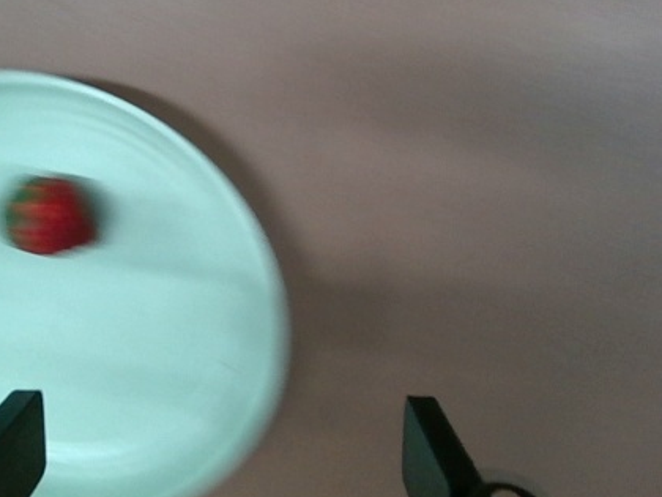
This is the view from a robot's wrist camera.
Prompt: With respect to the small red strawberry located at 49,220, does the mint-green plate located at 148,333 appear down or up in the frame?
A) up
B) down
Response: B) down

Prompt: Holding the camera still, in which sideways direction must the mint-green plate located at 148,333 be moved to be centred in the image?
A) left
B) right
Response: B) right

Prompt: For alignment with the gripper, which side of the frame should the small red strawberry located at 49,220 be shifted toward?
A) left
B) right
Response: B) right

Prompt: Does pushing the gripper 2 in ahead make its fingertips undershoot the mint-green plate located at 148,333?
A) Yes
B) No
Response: A) Yes

